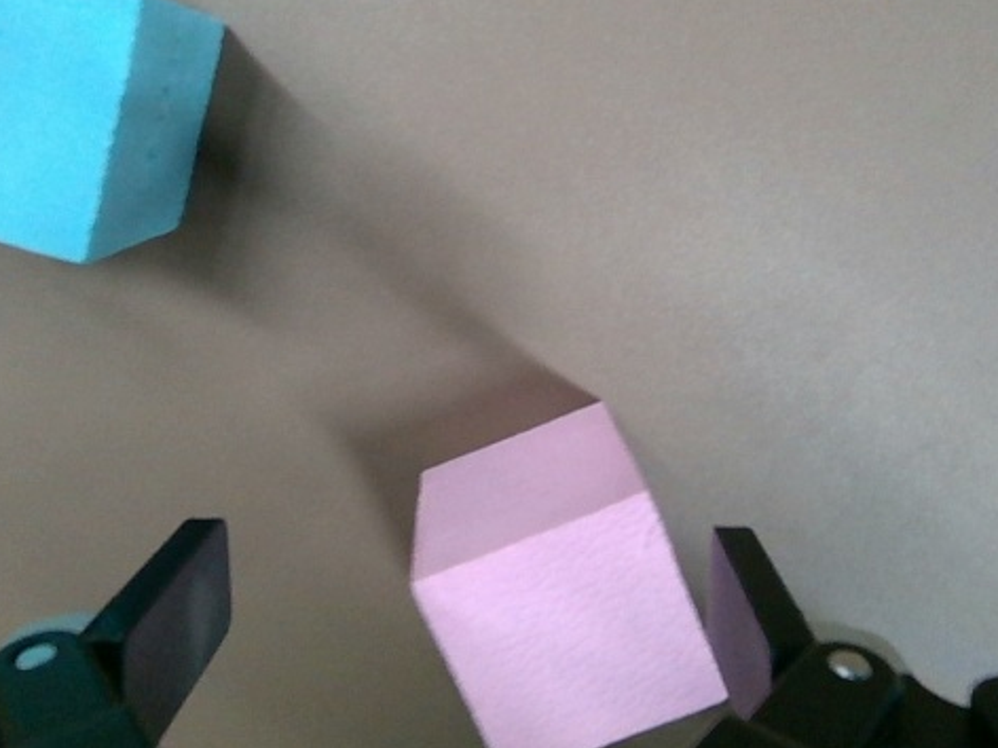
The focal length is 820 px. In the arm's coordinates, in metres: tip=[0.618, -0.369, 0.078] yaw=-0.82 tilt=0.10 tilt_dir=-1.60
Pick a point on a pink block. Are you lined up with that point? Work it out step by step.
Pink block: pixel (557, 590)
Where the gripper would land: (469, 422)
Offset right in the image: about 0.019 m
Offset up in the image: about -0.019 m
Image right, in the arm's axes = (cos(yaw), sin(yaw)) = (cos(-0.82), sin(-0.82)) = (0.682, -0.731)
Image up, in the arm's axes = (-sin(yaw), cos(yaw)) = (0.731, 0.682)
Move = offset right * image right + offset up * image up = 0.019 * (0.682, -0.731) + (-0.019) * (0.731, 0.682) = (-0.001, -0.027) m
New position = tip + move = (0.618, -0.369) + (-0.001, -0.027) = (0.617, -0.396) m
Length of the move = sqrt((-0.001)^2 + (-0.027)^2) = 0.027 m
Lined up (within 0.02 m)? 0.027 >= 0.02, so no
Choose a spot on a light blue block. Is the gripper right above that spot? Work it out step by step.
Light blue block: pixel (11, 104)
Where the gripper would land: (469, 422)
Offset right in the image: about -0.092 m
Offset up in the image: about 0.094 m
Image right, in the arm's axes = (cos(yaw), sin(yaw)) = (cos(-0.82), sin(-0.82)) = (0.682, -0.731)
Image up, in the arm's axes = (-sin(yaw), cos(yaw)) = (0.731, 0.682)
Move = offset right * image right + offset up * image up = -0.092 * (0.682, -0.731) + 0.094 * (0.731, 0.682) = (0.006, 0.131) m
New position = tip + move = (0.618, -0.369) + (0.006, 0.131) = (0.624, -0.238) m
Length of the move = sqrt(0.006^2 + 0.131^2) = 0.131 m
Lined up (within 0.02 m)? 0.131 >= 0.02, so no
